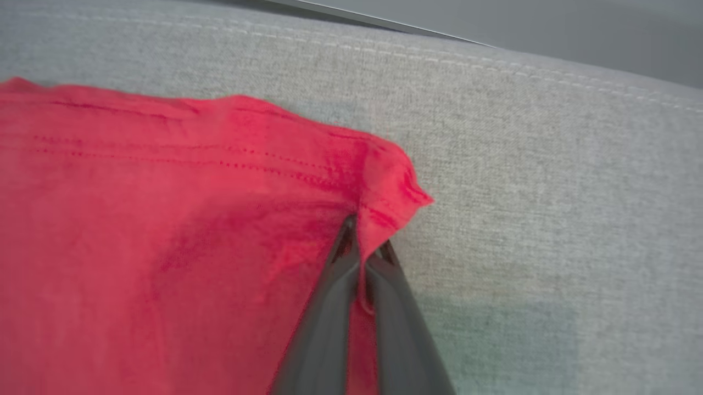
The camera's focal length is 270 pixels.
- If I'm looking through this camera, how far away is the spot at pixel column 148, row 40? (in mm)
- 112mm
